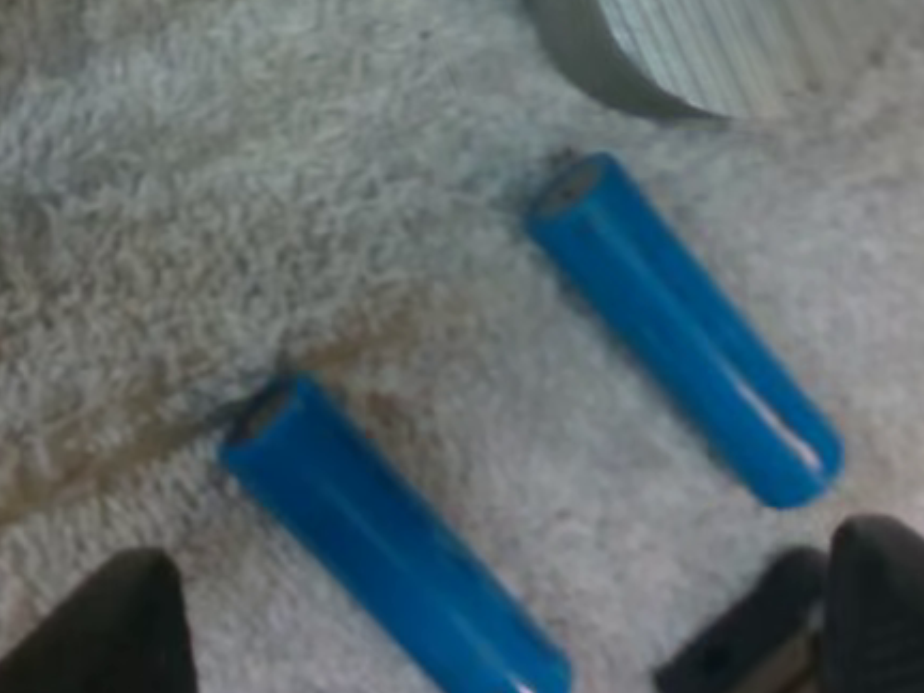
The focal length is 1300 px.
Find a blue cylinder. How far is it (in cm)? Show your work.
Pixel: (294, 450)
Opposite edges: (358, 598), (441, 521)
Size in the image = sqrt((441 - 358)^2 + (598 - 521)^2) = 113 px
Actual size: about 1.6 cm
Depth = focal length * actual size / size in the image = 1300 * 1.6 / 113 = 18.4 cm
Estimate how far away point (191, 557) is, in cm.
19.7
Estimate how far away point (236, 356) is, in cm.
19.6
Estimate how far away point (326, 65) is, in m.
0.198
